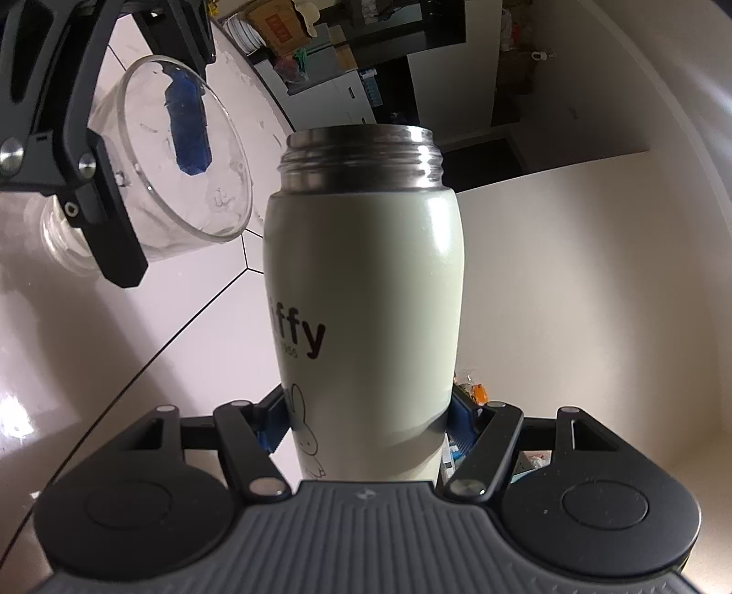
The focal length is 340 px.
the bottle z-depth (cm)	8
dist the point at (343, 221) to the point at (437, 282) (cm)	3
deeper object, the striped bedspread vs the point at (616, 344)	Striped bedspread not found
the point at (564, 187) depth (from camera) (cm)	132
